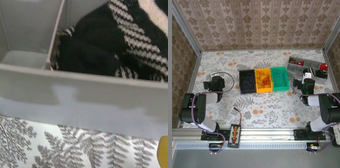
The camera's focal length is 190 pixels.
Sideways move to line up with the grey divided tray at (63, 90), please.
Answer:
Roughly 0.001 metres to the right for the grey divided tray at (63, 90).
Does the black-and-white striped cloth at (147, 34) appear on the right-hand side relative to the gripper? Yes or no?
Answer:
yes
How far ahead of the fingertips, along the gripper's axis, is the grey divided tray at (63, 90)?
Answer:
0.024 metres more.
